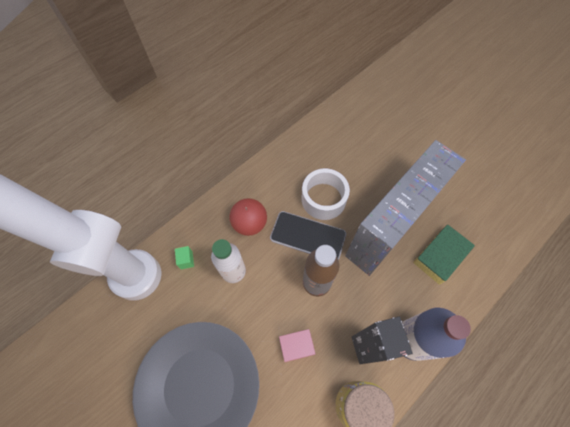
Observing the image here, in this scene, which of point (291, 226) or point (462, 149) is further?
point (462, 149)

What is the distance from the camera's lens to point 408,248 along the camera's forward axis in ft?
2.365

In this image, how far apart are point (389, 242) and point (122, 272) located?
429 mm

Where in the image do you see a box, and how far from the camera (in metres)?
[402,206], 0.571 metres

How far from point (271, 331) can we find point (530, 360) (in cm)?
128.5

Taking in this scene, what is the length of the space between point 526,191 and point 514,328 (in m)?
0.951

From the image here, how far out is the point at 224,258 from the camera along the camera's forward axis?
0.582 m

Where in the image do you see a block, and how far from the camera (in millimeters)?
(184, 257), 682 millimeters

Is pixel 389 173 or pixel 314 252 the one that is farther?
pixel 389 173

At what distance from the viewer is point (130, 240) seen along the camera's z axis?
1.623 m

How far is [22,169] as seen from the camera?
70.05 inches

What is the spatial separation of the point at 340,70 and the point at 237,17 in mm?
736

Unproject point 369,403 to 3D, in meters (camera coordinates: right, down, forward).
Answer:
(0.121, 0.273, 0.522)

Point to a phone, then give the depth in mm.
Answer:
(306, 234), 725 mm

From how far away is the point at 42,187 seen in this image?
173.7 cm

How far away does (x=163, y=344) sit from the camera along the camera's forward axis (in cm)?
63.2

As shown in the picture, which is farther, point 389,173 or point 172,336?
point 389,173

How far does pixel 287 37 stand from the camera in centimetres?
213.2

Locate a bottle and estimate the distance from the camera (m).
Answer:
(320, 270), 0.554 m

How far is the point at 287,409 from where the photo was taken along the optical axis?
0.607m

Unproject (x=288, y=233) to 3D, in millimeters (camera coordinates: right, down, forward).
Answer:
(8, 41, 726)
